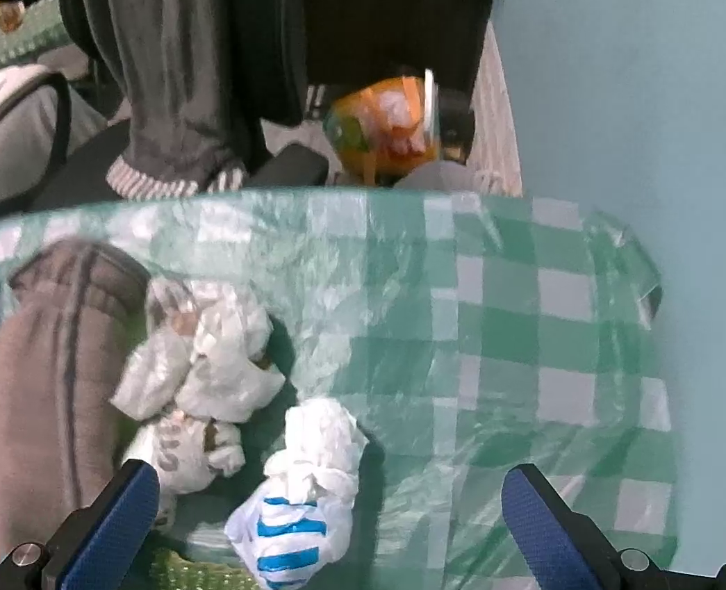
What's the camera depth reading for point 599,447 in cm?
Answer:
about 20.0 cm
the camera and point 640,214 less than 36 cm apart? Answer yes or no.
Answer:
yes
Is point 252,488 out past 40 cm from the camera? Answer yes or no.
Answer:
no
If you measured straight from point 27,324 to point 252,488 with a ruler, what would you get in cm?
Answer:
about 14.7 cm
